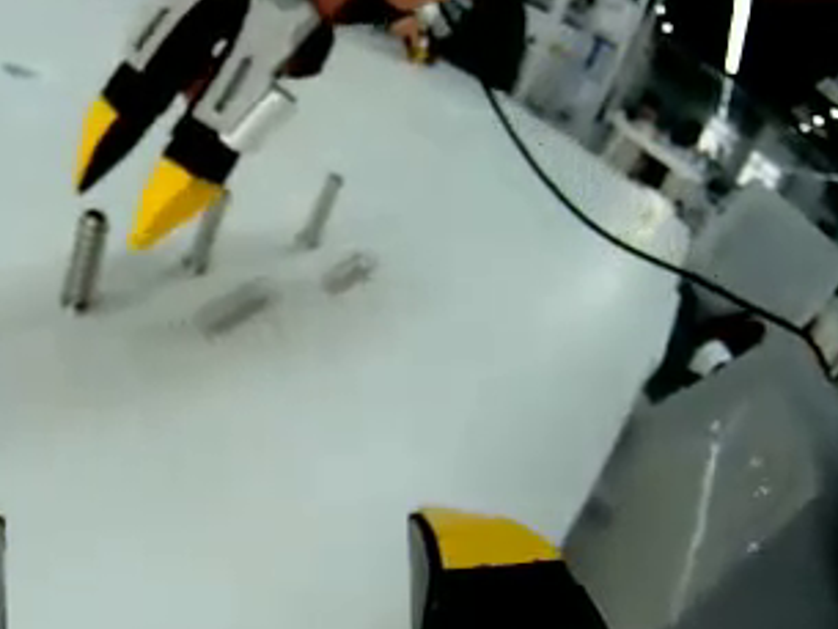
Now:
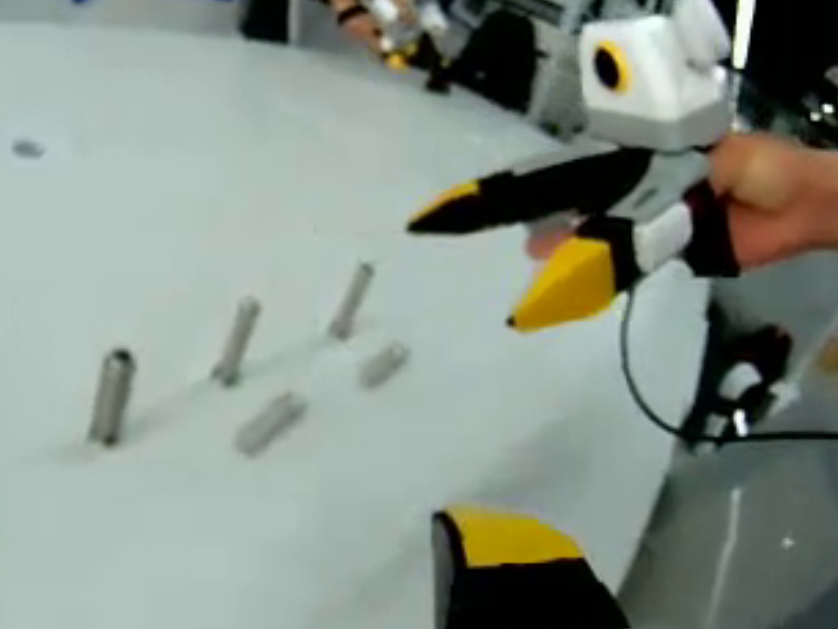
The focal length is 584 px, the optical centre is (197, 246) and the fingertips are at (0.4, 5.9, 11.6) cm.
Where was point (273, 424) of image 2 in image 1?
[237, 309]
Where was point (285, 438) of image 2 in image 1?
[249, 324]
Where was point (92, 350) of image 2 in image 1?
[68, 212]
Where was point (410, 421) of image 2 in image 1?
[374, 330]
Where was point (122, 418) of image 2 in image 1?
[93, 285]
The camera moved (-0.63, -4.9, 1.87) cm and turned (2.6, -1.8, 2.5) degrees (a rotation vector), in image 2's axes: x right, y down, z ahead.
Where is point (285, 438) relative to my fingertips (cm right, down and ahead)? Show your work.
In image 1: (249, 324)
Lens distortion: too large to triangulate
Depth by eye ≈ 31.3 cm
Right of the camera ≈ 4.9 cm
Down from the camera ≈ 10.8 cm
Offset = (right, down, depth) - fingertips = (4.9, 10.8, 31.3) - (0.4, 5.9, 11.6) = (4.5, 4.9, 19.7) cm
Is that point where the fingertips would close? no
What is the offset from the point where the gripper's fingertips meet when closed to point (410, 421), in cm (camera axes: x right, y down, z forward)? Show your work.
In image 1: (374, 330)
Lens distortion: too large to triangulate
Depth by eye ≈ 34.4 cm
Right of the camera ≈ 13.6 cm
Down from the camera ≈ 11.2 cm
Offset = (right, down, depth) - fingertips = (13.6, 11.2, 34.4) - (0.4, 5.9, 11.6) = (13.2, 5.3, 22.8) cm
Is that point where the fingertips would close? no
